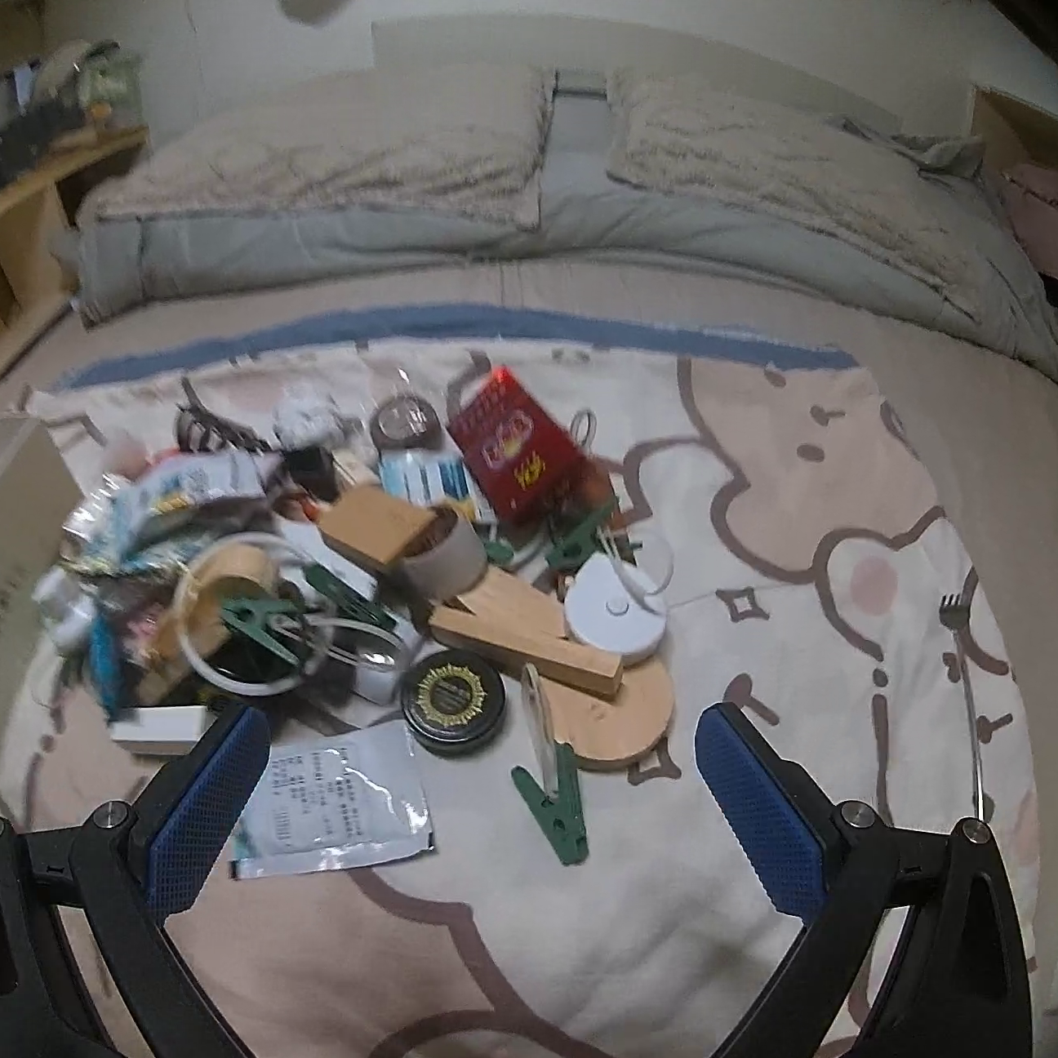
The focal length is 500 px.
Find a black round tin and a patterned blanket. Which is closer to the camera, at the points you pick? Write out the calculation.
Black round tin: at (453, 698), depth: about 20.1 cm
Patterned blanket: at (767, 506), depth: about 25.2 cm
Depths: 20.1 < 25.2
Closer to the camera: black round tin
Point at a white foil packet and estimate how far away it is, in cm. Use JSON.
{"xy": [335, 804], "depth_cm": 18.7}
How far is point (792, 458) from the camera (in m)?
0.270
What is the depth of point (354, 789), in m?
0.190
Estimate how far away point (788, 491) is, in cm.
25.7
